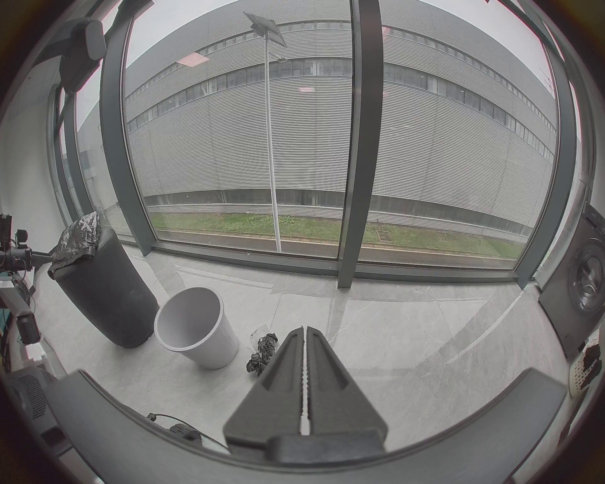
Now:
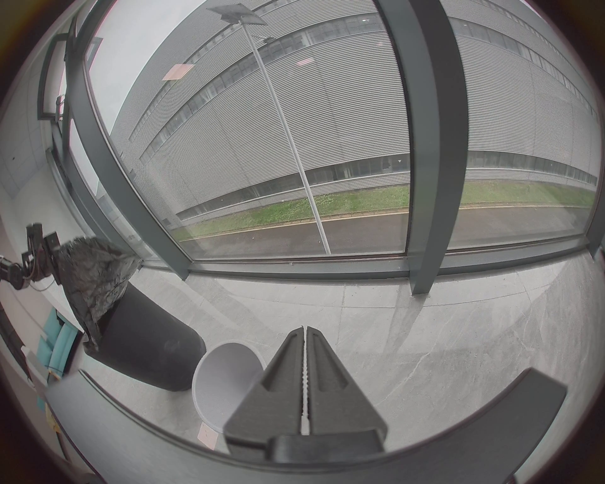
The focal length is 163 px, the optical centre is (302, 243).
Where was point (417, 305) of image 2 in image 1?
[340, 295]
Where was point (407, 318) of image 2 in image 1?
[331, 302]
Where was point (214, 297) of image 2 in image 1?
[174, 272]
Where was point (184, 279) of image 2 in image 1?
[146, 255]
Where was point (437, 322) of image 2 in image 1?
[354, 309]
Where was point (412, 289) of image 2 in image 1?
[337, 284]
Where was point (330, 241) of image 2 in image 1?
[281, 240]
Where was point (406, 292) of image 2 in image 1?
[333, 286]
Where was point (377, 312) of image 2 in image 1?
[308, 296]
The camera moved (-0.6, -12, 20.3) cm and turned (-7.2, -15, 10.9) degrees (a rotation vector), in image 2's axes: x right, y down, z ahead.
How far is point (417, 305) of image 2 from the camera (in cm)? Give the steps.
Match in image 1: (340, 295)
Lens distortion: too large to triangulate
Depth by eye ≈ 48.5 cm
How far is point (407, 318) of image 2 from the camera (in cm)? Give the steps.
Match in image 1: (331, 302)
Lens distortion: too large to triangulate
Depth by eye ≈ 47.2 cm
